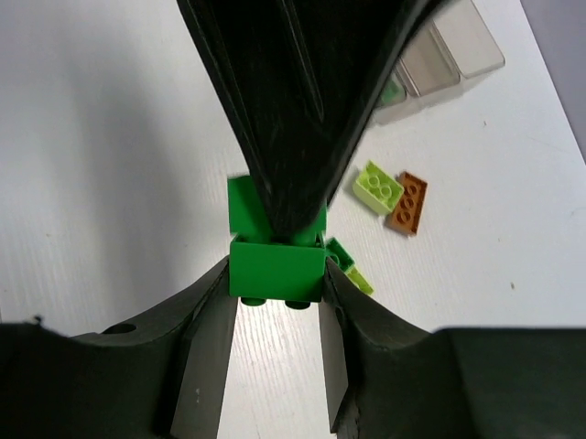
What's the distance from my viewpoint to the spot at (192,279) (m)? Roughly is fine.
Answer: Roughly 0.30 metres.
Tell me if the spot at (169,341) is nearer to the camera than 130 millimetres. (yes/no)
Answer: Yes
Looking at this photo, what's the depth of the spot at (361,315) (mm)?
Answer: 87 millimetres or so.
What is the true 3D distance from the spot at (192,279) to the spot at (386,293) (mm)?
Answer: Looks like 188 millimetres.
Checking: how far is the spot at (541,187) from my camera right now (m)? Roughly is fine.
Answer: It's 0.47 metres away.
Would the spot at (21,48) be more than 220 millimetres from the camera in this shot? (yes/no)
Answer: Yes
